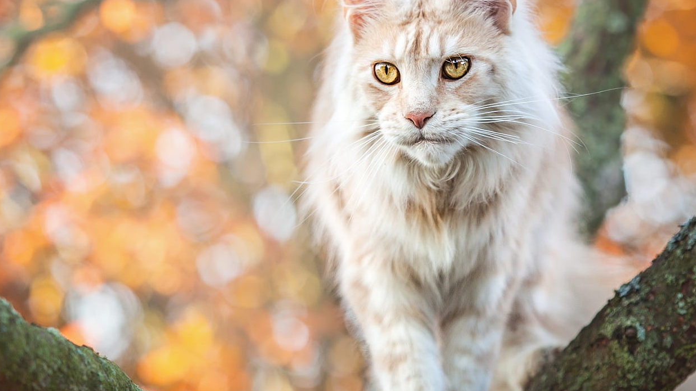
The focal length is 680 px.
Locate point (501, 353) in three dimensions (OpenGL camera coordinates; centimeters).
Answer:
(59, -61, -265)

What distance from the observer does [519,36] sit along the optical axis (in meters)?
2.28

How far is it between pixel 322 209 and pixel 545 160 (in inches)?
34.3

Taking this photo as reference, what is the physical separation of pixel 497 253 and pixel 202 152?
13.7 feet

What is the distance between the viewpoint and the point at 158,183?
597 cm

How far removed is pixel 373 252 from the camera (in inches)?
92.0

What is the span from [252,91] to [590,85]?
3670 millimetres

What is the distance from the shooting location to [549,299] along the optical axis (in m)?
2.89

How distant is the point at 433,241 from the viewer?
7.50 ft

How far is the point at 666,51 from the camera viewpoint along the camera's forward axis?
495 centimetres

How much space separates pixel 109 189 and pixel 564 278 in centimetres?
397

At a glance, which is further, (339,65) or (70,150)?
(70,150)

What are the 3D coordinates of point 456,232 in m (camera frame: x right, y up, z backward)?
(0.36, -0.12, -2.28)

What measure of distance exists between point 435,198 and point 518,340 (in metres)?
0.77

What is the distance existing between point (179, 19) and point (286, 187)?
2.11 m

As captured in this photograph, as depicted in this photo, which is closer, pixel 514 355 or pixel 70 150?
pixel 514 355

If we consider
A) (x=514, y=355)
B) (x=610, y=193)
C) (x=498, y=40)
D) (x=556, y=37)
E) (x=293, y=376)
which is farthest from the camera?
(x=293, y=376)

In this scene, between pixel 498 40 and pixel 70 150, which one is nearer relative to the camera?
pixel 498 40

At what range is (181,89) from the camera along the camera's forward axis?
6293mm

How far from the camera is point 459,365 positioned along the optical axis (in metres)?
2.32

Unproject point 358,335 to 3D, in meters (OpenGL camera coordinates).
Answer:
(0.04, -0.56, -2.75)

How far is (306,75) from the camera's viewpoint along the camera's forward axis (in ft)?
19.1

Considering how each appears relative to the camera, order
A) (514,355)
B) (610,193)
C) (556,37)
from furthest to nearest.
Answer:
1. (556,37)
2. (610,193)
3. (514,355)
